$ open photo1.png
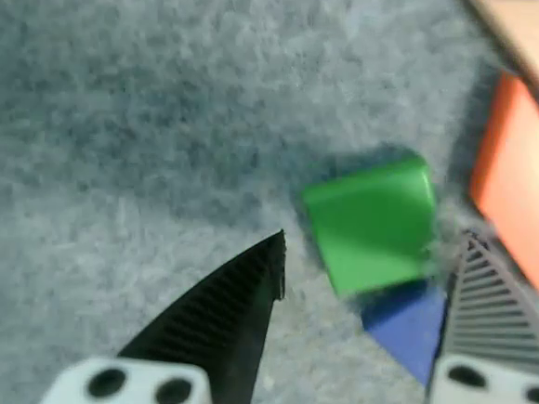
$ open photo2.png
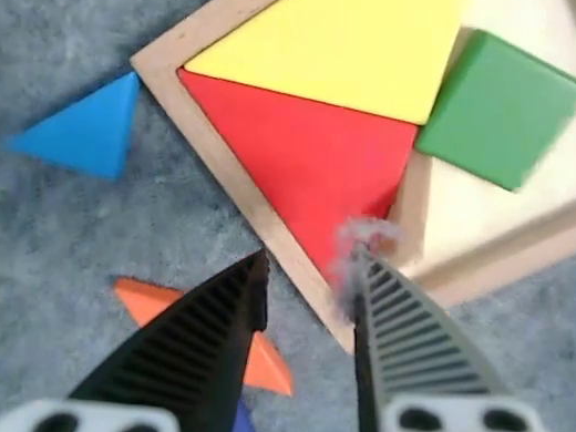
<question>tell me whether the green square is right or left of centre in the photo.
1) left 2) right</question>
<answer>2</answer>
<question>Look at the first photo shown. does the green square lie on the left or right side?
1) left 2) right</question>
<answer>2</answer>
